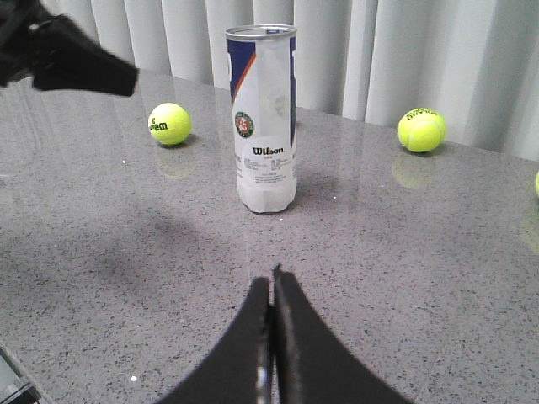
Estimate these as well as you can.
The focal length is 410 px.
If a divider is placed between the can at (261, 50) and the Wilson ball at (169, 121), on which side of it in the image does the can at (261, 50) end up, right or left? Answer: right
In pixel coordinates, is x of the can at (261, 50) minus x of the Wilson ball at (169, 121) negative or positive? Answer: positive
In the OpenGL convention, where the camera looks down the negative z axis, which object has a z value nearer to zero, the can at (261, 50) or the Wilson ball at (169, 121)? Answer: the can
